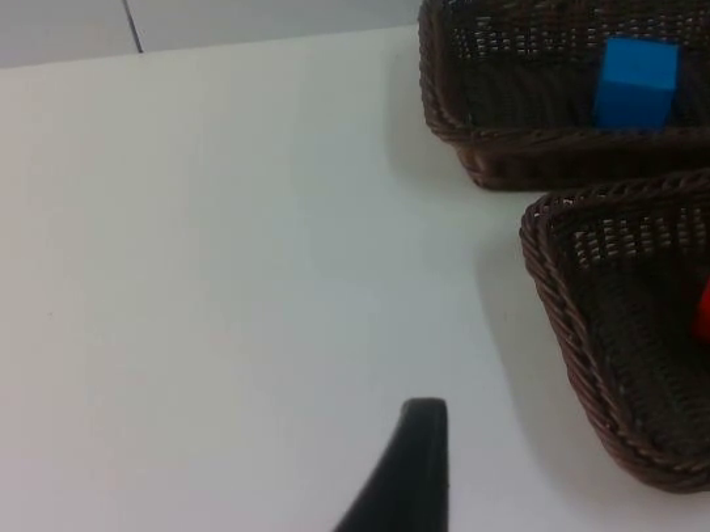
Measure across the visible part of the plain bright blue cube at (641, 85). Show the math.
Actual size ≈ 5.2 cm
Endpoints: (597, 81), (675, 89)
Size in pixels = √((675 - 597)² + (89 - 81)²) = 78 px
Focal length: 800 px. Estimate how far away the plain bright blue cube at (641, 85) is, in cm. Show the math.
Depth = focal length × actual size / size in pixels = 800 × 5.2 / 78 = 53.3 cm
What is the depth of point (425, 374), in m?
0.474
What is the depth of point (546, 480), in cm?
43.0
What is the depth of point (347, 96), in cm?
65.6
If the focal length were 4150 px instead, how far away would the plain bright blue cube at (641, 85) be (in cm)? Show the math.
Depth = focal length × actual size / size in pixels = 4150 × 5.2 / 78 = 276.7 cm
